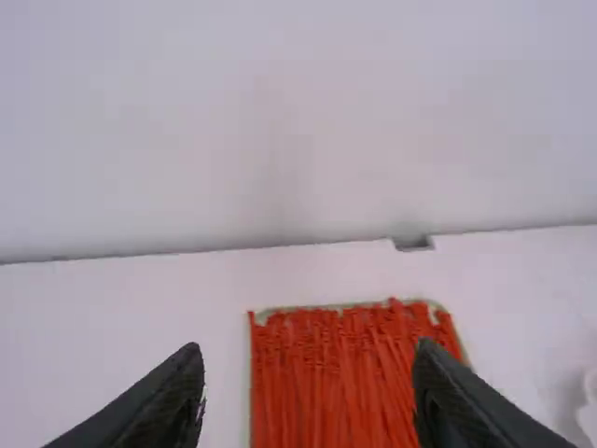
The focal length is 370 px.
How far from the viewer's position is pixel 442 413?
0.076 meters

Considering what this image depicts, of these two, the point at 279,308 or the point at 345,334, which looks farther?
the point at 279,308

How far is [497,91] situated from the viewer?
1.586ft

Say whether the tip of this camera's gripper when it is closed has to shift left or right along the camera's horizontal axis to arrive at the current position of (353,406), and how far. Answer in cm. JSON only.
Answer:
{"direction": "right", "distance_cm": 4.9}

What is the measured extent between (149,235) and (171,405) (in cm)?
53.8

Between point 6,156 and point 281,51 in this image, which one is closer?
point 281,51

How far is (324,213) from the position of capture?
58.1 centimetres

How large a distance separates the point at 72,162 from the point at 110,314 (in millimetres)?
205

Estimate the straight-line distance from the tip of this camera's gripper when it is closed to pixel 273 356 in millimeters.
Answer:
355

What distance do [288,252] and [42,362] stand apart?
344mm

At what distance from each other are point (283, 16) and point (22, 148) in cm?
36.1

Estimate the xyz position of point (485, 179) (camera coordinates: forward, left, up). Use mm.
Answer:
(578, -285, 76)

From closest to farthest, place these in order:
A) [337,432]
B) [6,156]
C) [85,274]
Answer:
[337,432], [6,156], [85,274]

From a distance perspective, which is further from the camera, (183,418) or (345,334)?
(345,334)

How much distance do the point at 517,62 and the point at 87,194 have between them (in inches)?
23.63

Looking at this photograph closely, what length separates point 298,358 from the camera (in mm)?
425

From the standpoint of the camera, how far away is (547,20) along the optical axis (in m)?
0.433

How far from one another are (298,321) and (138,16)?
0.391 m

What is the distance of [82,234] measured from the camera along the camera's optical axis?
0.547 metres

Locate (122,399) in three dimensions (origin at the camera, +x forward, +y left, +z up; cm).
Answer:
(6.4, 3.3, -3.1)

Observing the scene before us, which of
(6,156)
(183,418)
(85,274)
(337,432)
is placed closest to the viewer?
(183,418)

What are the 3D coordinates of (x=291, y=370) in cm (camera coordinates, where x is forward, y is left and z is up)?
(41.8, 1.7, -16.4)

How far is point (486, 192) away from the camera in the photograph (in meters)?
0.596

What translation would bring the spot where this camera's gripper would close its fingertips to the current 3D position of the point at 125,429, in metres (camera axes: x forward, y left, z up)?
(-0.039, 0.029, 0.003)

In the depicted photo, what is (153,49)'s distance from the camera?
15.78 inches

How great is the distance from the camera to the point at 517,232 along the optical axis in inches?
24.71

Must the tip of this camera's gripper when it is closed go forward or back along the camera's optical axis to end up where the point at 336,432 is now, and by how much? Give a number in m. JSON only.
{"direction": "forward", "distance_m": 0.273}
